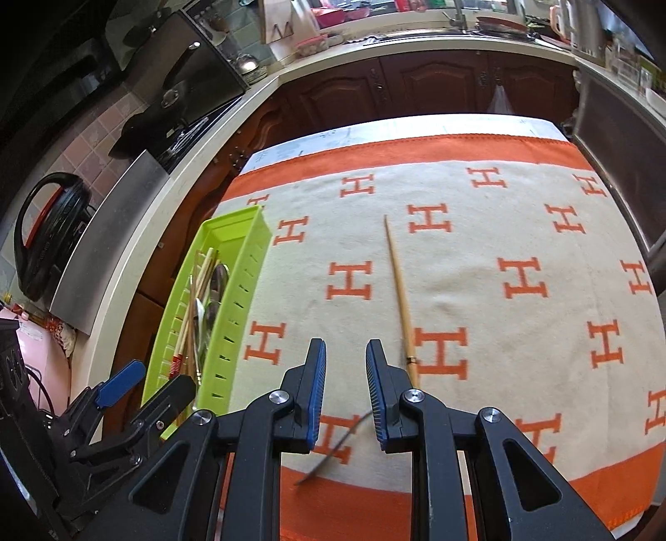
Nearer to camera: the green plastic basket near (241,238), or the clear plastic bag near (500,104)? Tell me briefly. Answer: Should be the green plastic basket.
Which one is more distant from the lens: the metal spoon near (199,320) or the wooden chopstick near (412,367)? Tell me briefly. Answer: Looks like the metal spoon.
